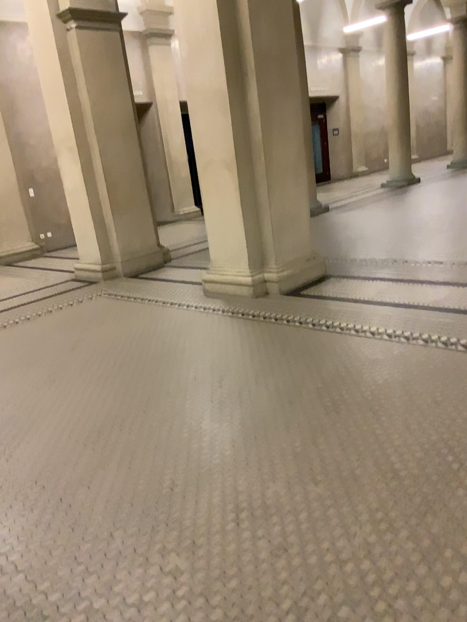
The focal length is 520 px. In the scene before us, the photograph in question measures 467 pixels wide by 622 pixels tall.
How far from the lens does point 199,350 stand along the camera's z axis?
3.83 meters

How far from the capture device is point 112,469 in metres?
2.46

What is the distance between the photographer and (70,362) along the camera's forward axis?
3.94m

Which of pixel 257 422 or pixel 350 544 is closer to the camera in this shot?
pixel 350 544

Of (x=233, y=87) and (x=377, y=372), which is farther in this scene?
(x=233, y=87)

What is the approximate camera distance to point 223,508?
207cm

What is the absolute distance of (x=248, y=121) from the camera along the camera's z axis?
15.7 ft

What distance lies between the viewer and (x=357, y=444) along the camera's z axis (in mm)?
2377

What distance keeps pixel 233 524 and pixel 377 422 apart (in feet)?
3.09

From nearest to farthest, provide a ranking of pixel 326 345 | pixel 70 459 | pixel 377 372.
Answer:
pixel 70 459 → pixel 377 372 → pixel 326 345

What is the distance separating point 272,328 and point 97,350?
1.41 meters

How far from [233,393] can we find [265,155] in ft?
8.77

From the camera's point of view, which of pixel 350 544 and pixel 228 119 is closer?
pixel 350 544

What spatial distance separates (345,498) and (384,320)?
2.09 metres

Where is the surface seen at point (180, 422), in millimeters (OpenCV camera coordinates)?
(-285, 646, 2803)

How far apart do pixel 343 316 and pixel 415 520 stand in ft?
7.81

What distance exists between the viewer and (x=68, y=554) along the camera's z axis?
1.94 meters

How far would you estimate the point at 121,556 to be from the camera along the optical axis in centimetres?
189

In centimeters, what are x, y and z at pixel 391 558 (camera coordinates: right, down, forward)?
(53, 85, 172)

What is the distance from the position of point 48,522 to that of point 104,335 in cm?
242

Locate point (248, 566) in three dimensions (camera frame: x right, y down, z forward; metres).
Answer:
(0.05, 0.90, 1.76)

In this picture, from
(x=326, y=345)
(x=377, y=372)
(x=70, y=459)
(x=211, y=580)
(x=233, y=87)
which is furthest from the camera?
(x=233, y=87)

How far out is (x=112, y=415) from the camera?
300cm
